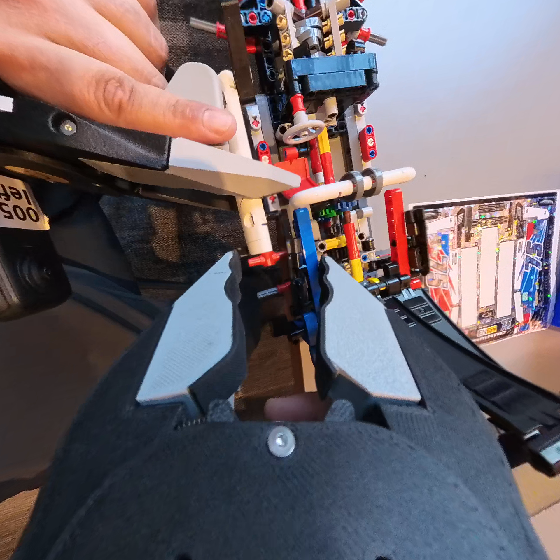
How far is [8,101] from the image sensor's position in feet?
0.313

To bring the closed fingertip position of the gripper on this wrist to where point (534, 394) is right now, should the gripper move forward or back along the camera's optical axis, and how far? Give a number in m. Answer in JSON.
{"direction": "back", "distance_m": 0.069}

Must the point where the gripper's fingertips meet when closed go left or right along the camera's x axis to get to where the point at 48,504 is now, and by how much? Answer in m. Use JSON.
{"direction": "left", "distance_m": 0.043}

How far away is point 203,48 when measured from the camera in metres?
0.725

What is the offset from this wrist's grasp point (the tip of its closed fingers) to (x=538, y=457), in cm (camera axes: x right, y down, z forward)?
(7.5, 6.5, -8.5)

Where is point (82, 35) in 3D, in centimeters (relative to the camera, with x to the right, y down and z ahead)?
(-8.3, -10.3, 9.9)

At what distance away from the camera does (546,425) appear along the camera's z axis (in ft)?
0.241

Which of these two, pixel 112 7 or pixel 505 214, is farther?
pixel 505 214

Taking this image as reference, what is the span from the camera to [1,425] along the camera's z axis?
0.772 feet

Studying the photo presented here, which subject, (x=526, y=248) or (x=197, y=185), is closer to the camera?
(x=197, y=185)

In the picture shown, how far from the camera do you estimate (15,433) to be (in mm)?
240

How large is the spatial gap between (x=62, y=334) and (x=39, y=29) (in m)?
0.255

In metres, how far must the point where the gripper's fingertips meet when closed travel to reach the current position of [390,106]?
0.163

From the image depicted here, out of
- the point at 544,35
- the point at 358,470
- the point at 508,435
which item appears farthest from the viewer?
the point at 544,35

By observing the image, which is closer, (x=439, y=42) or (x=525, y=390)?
(x=525, y=390)

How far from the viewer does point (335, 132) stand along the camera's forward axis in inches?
6.42

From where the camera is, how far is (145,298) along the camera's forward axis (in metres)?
0.355

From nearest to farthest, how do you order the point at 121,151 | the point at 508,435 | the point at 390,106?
the point at 508,435 → the point at 121,151 → the point at 390,106

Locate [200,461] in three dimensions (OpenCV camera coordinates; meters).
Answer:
(-0.016, 0.036, 0.047)

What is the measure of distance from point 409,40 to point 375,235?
15.6 cm

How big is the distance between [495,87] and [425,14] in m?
0.093

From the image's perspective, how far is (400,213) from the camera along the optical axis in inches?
5.91

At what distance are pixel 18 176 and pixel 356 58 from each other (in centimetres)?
20.7

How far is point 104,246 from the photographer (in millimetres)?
360

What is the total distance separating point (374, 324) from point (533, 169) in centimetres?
30.7

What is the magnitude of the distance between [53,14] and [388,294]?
0.206m

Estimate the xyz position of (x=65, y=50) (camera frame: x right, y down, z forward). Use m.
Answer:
(-0.088, -0.094, 0.096)
